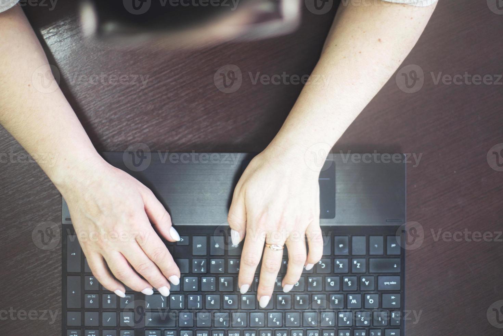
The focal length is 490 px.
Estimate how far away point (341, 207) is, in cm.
51.8
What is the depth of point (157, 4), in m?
0.544
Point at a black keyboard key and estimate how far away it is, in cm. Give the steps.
Location: (73, 255)
Edges: (72, 236), (74, 272)
Span in pixels = √((74 - 72)² + (272 - 236)²) = 36 px
Physical span ≈ 3.8 cm
Depth = focal length · physical span / span in pixels = 490 · 3.8 / 36 = 51.7 cm
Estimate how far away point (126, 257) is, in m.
0.510
